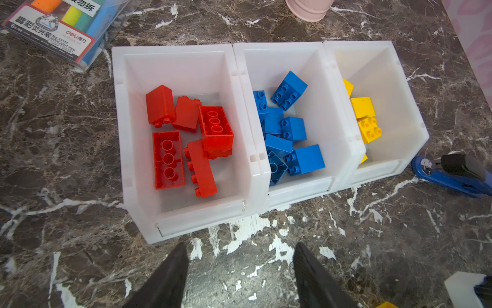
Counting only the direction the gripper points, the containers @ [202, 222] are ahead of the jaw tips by 0.077 metres.
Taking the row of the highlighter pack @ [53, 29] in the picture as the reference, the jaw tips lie below it.
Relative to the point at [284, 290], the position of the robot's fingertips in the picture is higher.
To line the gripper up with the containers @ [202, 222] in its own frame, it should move 0.039 metres left and 0.061 metres down.
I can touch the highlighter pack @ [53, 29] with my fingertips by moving 0.232 metres left, 0.122 metres up and 0.202 metres forward.
